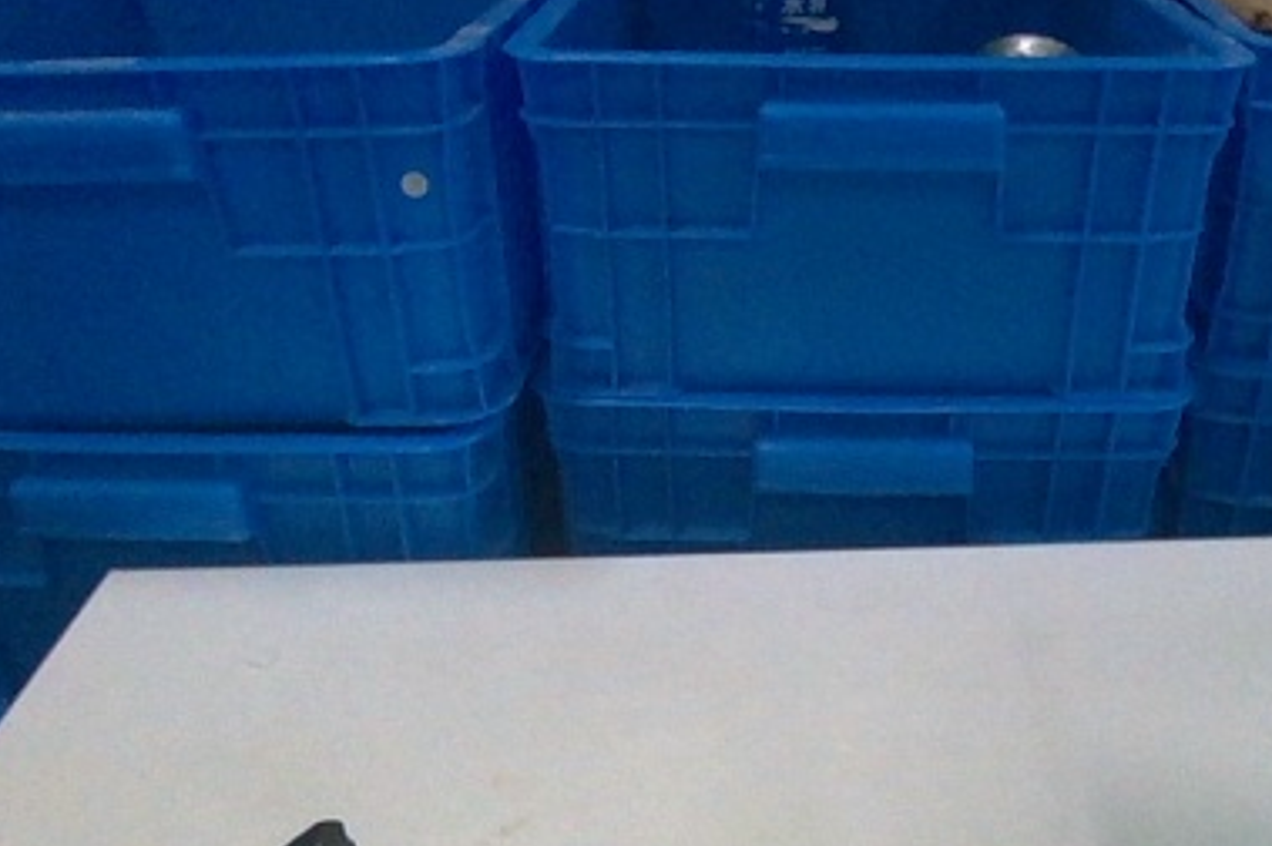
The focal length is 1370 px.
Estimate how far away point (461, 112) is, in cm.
54.7
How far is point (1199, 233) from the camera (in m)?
0.680
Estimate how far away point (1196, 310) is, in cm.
68.9
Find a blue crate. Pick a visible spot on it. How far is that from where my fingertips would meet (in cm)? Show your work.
Where the fingertips would meet: pixel (928, 843), depth ≈ 10.0 cm
Blue crate: pixel (901, 213), depth ≈ 59.6 cm
Forward = object depth − fingertip depth = 59.6 − 10.0 = 49.6 cm
Right of the fingertips ≈ 3.1 cm
Down from the fingertips ≈ -16.4 cm
Straight-line distance = √(forward² + right² + down²) = √(49.6² + 3.1² + (-16.4)²) = 52.3 cm
